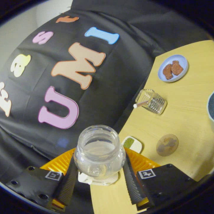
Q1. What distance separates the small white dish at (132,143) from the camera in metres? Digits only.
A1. 0.389

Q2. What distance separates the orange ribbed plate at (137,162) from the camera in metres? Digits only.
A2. 0.094

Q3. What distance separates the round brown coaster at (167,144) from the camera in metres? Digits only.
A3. 0.250

